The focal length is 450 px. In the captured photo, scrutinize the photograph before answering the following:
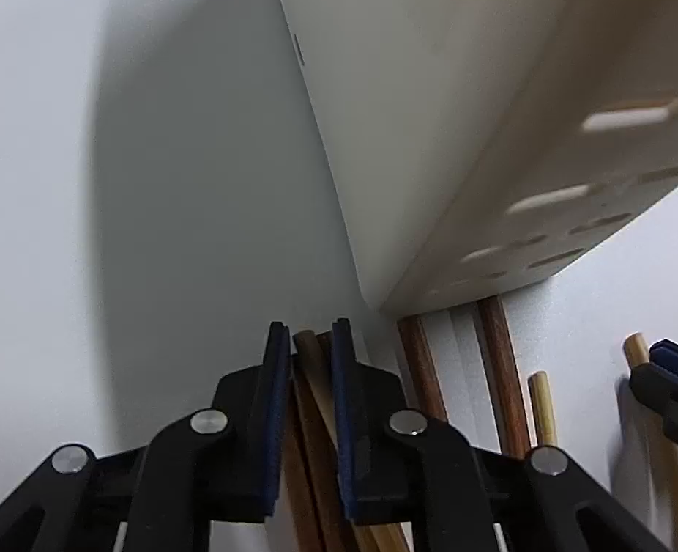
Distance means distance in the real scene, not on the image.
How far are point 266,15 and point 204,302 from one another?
0.113 meters

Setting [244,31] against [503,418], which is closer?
[503,418]

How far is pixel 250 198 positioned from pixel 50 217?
67 millimetres

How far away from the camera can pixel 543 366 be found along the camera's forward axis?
12.6 centimetres

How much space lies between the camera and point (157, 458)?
2.72 inches

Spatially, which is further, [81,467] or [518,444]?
[518,444]

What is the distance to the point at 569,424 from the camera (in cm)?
11.9

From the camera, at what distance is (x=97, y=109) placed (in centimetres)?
13.5

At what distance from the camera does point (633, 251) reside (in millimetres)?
139

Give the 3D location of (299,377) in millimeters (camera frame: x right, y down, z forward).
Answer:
(-11, 28, 120)

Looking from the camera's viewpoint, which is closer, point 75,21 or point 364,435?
point 364,435

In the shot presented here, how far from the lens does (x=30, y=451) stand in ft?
0.337

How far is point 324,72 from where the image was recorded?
0.375ft

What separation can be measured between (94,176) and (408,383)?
0.116 meters

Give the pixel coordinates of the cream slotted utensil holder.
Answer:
(468, 31)

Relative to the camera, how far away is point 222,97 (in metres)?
0.140

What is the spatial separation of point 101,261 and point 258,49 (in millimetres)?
92

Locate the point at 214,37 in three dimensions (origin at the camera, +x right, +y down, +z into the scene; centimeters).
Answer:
(-4.6, -8.9, 14.7)
